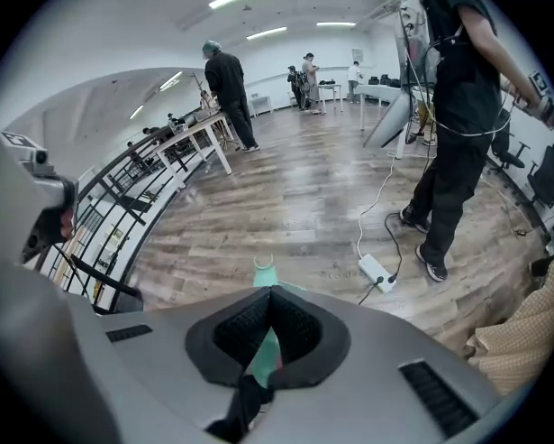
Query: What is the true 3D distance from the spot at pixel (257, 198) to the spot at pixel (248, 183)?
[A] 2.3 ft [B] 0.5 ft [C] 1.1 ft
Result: C
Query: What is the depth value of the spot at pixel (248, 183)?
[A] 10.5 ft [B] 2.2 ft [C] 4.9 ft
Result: C
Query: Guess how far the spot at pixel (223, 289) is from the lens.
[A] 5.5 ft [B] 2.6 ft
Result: B
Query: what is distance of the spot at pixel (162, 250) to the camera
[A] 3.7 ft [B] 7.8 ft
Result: A
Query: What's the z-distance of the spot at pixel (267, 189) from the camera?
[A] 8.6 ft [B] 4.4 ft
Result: B
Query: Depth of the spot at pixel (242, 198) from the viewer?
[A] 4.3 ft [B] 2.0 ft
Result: A
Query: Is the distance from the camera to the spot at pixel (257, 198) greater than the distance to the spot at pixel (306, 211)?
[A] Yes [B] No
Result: A
